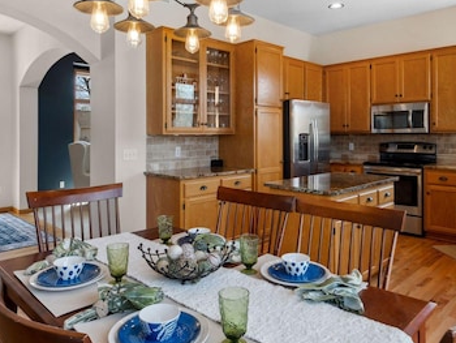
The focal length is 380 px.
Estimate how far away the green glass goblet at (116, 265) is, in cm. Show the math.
Opposite edges: (117, 242), (117, 283)
True size ≈ 14.8 cm
Size in pixels = 283 - 242 = 41 px
Distance from the camera = focal length · true size / size in pixels = 380 · 14.8 / 41 = 137.2 cm
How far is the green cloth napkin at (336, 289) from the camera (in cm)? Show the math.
Opposite edges: (296, 290), (364, 307)
True size ≈ 22.4 cm
Size in pixels = √((364 - 296)² + (307 - 290)²) = 70 px
Distance from the camera = focal length · true size / size in pixels = 380 · 22.4 / 70 = 121.6 cm
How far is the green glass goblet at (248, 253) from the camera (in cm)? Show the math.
Opposite edges: (249, 233), (249, 274)
True size ≈ 16.0 cm
Size in pixels = 274 - 233 = 41 px
Distance from the camera = focal length · true size / size in pixels = 380 · 16.0 / 41 = 148.3 cm
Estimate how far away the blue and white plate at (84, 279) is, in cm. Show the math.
Opposite edges: (29, 281), (102, 273)
True size ≈ 27.4 cm
Size in pixels = √((102 - 29)² + (281 - 273)²) = 73 px
Distance from the camera = focal length · true size / size in pixels = 380 · 27.4 / 73 = 142.6 cm
